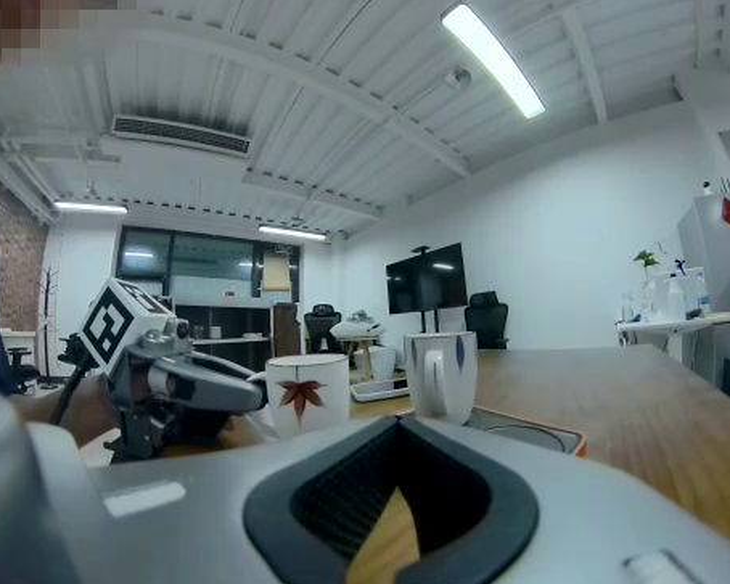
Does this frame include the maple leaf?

Yes.

